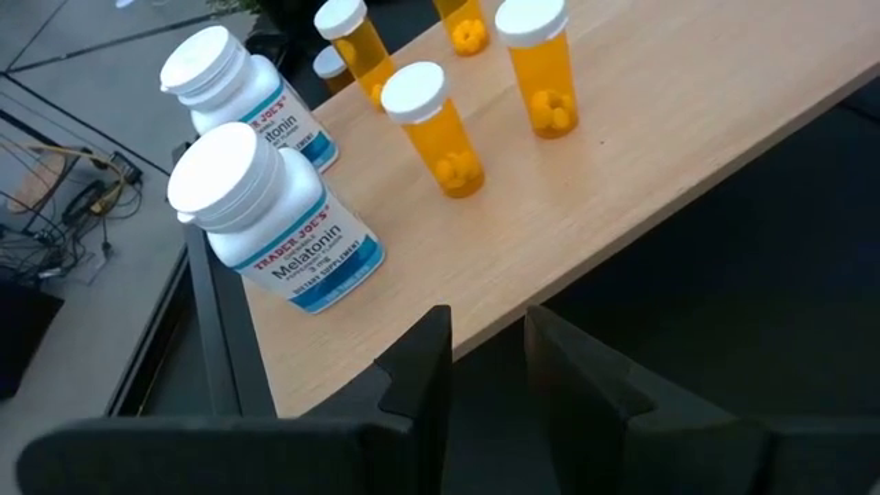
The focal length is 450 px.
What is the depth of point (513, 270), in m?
0.187
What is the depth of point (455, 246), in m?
0.203
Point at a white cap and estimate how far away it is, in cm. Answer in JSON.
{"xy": [520, 29], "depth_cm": 16.4}
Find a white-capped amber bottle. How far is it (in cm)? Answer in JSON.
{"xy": [417, 102], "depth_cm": 16.5}
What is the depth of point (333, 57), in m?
0.464
